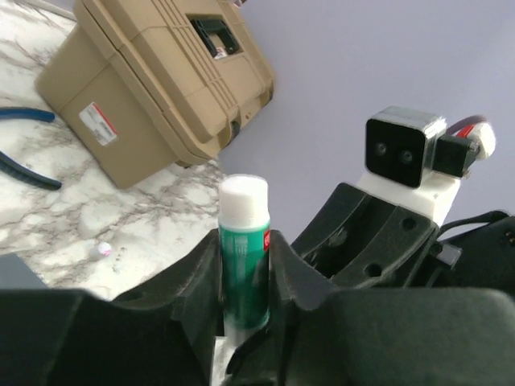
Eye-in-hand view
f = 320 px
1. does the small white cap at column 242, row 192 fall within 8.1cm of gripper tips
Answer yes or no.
Yes
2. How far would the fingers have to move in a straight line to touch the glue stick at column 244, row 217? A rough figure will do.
Approximately 0.04m
